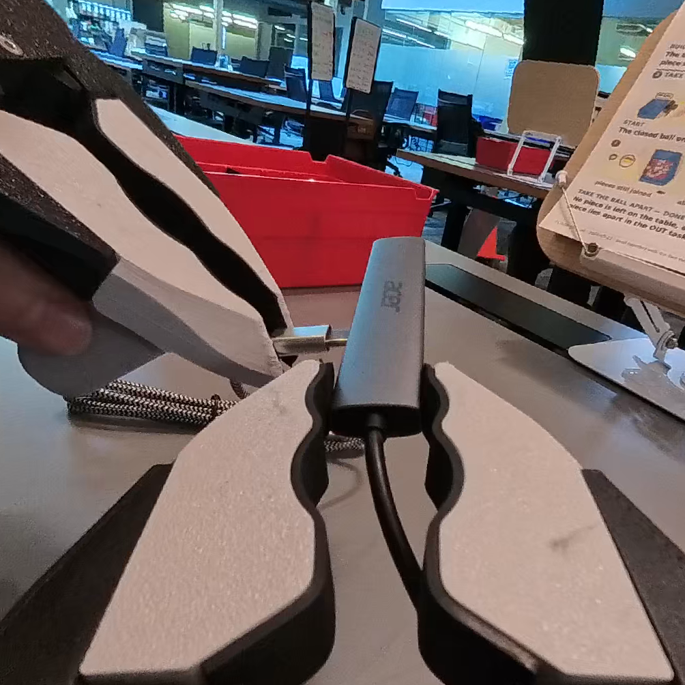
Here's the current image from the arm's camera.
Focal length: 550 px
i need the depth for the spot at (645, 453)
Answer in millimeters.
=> 355 millimeters
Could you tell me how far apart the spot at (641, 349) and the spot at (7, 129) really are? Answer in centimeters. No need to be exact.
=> 56 centimeters
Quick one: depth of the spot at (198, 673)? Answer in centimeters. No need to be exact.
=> 6 centimeters
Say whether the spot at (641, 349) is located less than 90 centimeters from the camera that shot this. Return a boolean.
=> true
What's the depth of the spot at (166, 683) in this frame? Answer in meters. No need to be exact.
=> 0.06 meters
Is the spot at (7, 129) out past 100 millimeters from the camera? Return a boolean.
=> true
